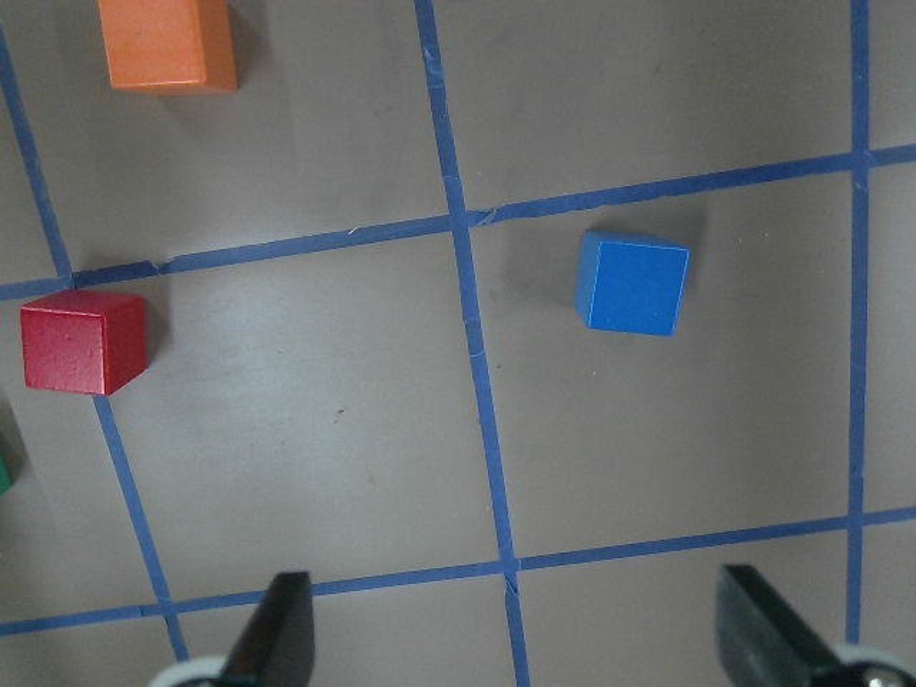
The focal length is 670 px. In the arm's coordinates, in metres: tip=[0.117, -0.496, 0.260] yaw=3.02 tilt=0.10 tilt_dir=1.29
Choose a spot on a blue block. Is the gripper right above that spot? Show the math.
Blue block: at (631, 275)
Where the gripper would land: (486, 349)
Gap right in the picture ~ 0.078 m
Gap up in the picture ~ 0.050 m
Picture right, in the arm's axes = (cos(yaw), sin(yaw)) = (cos(3.02), sin(3.02)) = (-0.993, 0.121)
Picture up, in the arm's axes = (-sin(yaw), cos(yaw)) = (-0.121, -0.993)
Move = gap right * picture right + gap up * picture up = 0.078 * (-0.993, 0.121) + 0.050 * (-0.121, -0.993) = (-0.084, -0.040) m
Goal = tip + move = (0.117, -0.496) + (-0.084, -0.040) = (0.033, -0.536) m
Distance to move = sqrt((-0.084)**2 + (-0.040)**2) = 0.093 m
Lined up (within 0.02 m)? 0.093 >= 0.02, so no
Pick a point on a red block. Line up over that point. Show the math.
Red block: at (83, 337)
Where the gripper would land: (486, 349)
Gap right in the picture ~ -0.223 m
Gap up in the picture ~ 0.023 m
Picture right, in the arm's axes = (cos(yaw), sin(yaw)) = (cos(3.02), sin(3.02)) = (-0.993, 0.121)
Picture up, in the arm's axes = (-sin(yaw), cos(yaw)) = (-0.121, -0.993)
Move = gap right * picture right + gap up * picture up = -0.223 * (-0.993, 0.121) + 0.023 * (-0.121, -0.993) = (0.219, -0.050) m
Goal = tip + move = (0.117, -0.496) + (0.219, -0.050) = (0.336, -0.546) m
Distance to move = sqrt(0.219**2 + (-0.050)**2) = 0.225 m
Lined up to begin with (within 0.02 m)? 0.225 >= 0.02, so no
